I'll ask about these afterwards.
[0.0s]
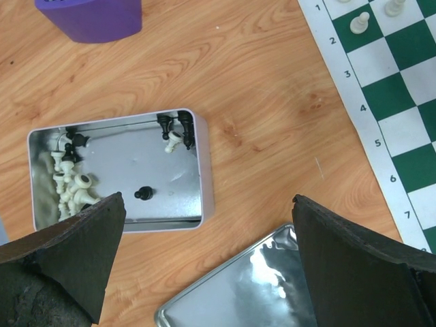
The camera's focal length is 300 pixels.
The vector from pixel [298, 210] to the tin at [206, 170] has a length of 16.4 centimeters.
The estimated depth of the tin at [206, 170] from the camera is 29.7 centimeters.
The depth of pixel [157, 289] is 33.3 centimeters.
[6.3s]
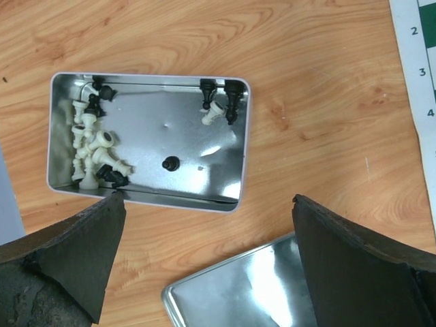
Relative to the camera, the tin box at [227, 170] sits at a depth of 30.0 centimeters.
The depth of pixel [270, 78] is 28.8 centimeters.
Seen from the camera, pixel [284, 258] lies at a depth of 29.3 centimeters.
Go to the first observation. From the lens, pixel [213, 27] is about 32.2 centimeters away.
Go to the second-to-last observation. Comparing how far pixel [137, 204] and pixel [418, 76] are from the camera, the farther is pixel [137, 204].
